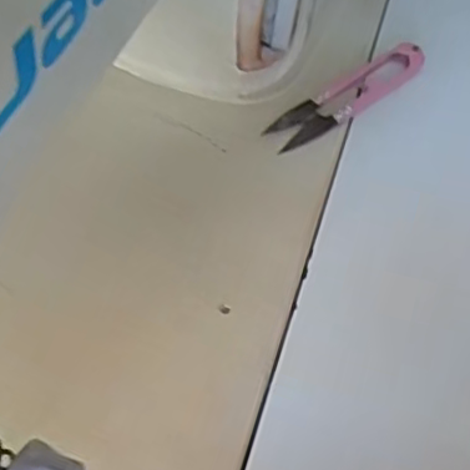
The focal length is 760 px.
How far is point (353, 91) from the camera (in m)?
0.382
